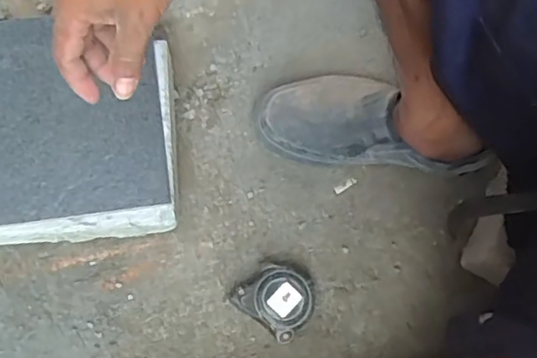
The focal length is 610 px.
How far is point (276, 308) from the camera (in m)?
0.625
